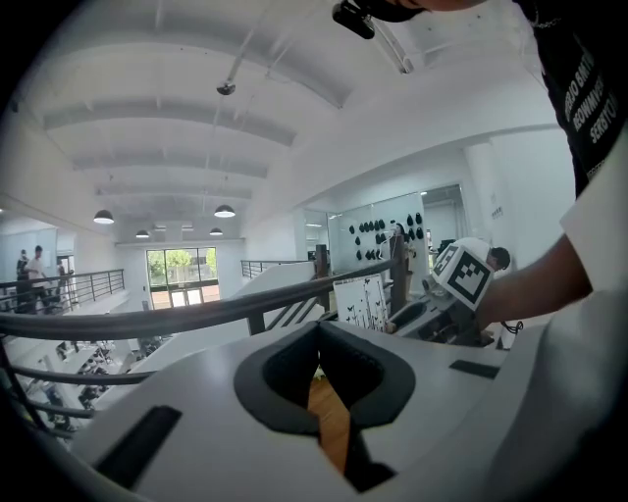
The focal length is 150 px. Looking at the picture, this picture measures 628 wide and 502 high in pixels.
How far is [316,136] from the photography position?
2.459 m

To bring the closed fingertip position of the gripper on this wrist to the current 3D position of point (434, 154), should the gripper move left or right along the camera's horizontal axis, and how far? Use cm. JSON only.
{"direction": "right", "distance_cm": 139.1}

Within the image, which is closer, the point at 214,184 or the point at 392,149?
the point at 392,149

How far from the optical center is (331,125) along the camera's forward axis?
215.8 cm

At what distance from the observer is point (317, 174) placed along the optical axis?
2.542m

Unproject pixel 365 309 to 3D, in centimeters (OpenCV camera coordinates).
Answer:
(7.1, 8.6, 20.1)

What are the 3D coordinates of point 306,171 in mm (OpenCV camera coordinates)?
(-198, -1583, 2748)

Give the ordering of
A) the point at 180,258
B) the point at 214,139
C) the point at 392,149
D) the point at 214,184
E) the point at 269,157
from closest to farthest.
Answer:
the point at 392,149 → the point at 214,139 → the point at 269,157 → the point at 214,184 → the point at 180,258

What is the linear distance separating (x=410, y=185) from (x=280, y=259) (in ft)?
12.428

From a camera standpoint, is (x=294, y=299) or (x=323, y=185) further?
(x=323, y=185)

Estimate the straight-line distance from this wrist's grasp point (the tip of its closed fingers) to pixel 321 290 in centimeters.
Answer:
64.0

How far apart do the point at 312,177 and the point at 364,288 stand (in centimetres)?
282.7

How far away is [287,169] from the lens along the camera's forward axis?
3.258 metres

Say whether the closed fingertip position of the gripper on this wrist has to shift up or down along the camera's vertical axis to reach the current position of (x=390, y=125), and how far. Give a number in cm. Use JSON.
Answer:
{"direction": "up", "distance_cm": 166.1}

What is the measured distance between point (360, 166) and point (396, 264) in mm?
1425

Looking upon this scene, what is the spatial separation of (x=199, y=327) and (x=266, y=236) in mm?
4571

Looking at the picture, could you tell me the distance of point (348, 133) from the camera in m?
1.942

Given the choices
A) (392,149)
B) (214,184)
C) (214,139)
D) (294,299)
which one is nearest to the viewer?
(294,299)

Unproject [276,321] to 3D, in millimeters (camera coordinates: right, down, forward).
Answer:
(-596, 1052, 2030)

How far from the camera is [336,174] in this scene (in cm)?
223.0

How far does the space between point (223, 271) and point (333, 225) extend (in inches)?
197.17

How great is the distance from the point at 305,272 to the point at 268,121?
307.1 cm

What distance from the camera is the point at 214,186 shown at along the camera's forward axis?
13.634ft

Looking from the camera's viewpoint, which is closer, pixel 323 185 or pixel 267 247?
pixel 323 185

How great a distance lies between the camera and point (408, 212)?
3.105 m

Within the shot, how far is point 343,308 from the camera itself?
7.51 inches

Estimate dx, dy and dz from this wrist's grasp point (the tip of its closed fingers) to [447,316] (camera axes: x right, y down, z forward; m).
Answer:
(0.167, 0.035, 0.039)
